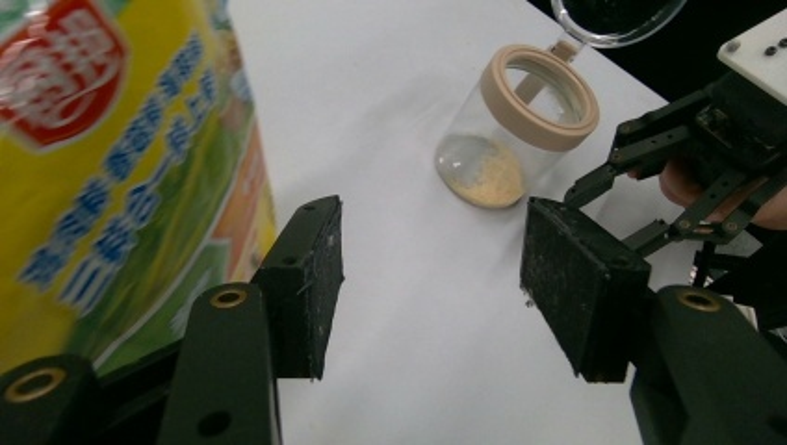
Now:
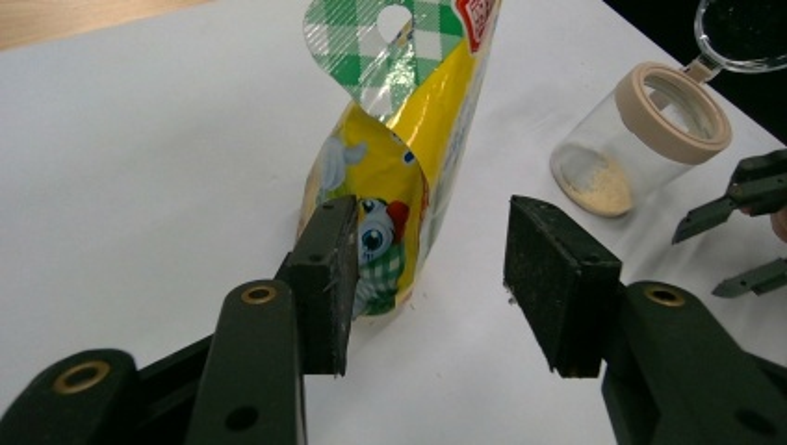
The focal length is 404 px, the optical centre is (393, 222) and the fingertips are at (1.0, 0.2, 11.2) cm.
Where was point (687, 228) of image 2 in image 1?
[573, 199]
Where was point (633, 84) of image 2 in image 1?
[495, 72]
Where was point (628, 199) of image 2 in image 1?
[519, 186]
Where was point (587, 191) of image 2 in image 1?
[475, 185]
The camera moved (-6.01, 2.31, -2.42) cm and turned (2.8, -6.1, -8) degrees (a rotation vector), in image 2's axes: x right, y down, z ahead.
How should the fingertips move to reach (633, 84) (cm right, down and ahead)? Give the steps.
Same point in image 1: (495, 72)
Lens distortion: small
Without the rotation = (495, 72) rotated by (-2.8, 6.1, 8) degrees = (559, 108)
Disparity in x = 559 - 633 = -74 px
Pixels from centre = 559 - 393 = 166 px
Depth = (focal length * move right - pixels from centre * move ahead) / disparity = (404 * (-6.01) - 166 * (-2.42)) / (-74) = (-2428.04 - (-401.72)) / (-74) = -2026.32 / (-74) = 27.4 cm
Right of the camera ≈ 16.5 cm
Down from the camera ≈ -9.5 cm
From the fingertips = (right, down, depth) - fingertips = (16.5, -9.5, 27.4) - (1.0, 0.2, 11.2) = (15.5, -9.7, 16.2) cm
Between the fingers? no
